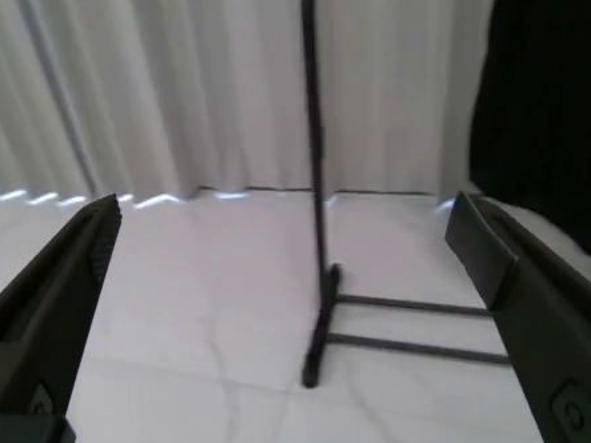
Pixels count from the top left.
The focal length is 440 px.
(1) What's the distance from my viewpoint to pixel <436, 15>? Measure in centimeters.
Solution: around 130.2 centimetres
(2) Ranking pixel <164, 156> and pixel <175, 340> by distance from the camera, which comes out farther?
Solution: pixel <164, 156>
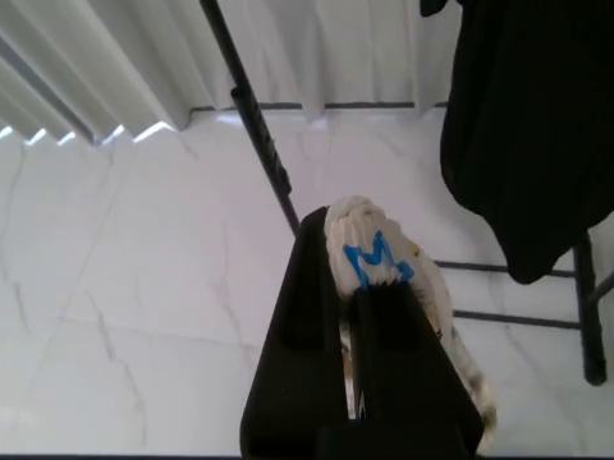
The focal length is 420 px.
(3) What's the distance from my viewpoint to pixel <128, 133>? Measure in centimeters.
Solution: around 170.4 centimetres
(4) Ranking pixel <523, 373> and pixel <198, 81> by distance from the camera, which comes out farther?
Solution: pixel <198, 81>
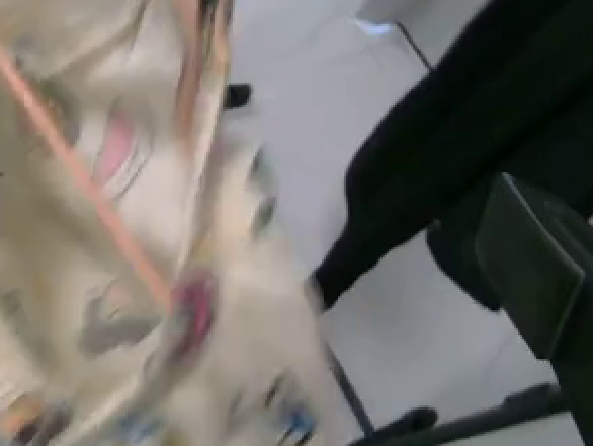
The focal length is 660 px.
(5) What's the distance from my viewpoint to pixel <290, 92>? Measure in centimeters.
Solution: around 144.5 centimetres
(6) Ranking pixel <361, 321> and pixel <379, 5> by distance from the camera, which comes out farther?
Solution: pixel <379, 5>
